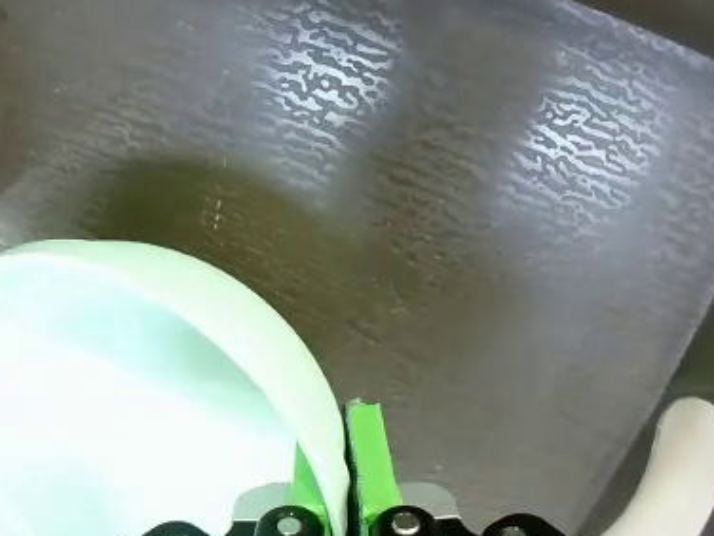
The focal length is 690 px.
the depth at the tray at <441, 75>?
6.1 inches.
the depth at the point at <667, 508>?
7.9 inches.
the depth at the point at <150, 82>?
6.3 inches.
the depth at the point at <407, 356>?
7.3 inches.
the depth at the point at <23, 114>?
6.5 inches.
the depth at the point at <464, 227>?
6.6 inches.
